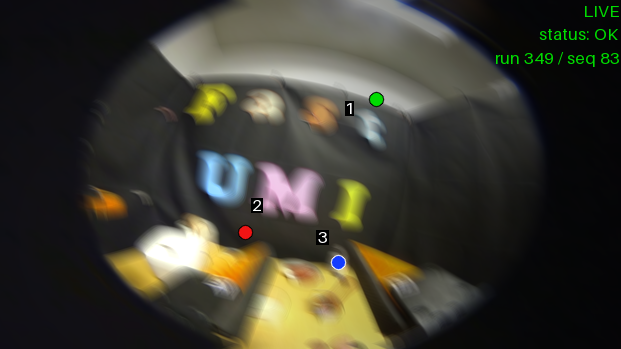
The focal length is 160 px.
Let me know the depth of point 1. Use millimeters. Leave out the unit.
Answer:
1308
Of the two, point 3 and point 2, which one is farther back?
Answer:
point 2
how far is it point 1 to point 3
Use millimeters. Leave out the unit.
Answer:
1638
